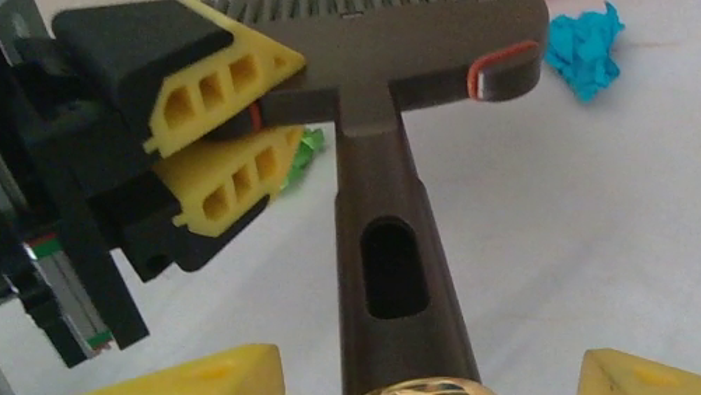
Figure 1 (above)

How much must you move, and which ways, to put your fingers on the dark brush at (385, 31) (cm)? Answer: 2 cm to the left, 3 cm up, 12 cm forward.
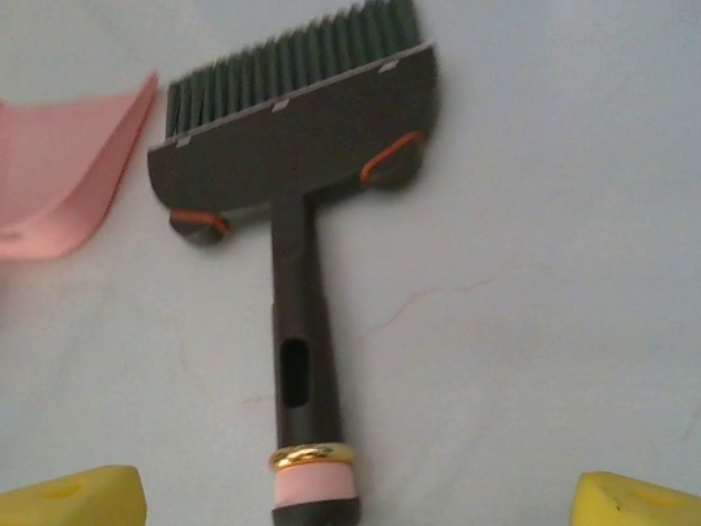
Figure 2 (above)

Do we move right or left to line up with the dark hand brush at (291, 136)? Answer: Left.
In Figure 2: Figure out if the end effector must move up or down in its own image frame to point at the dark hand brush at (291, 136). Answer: Up.
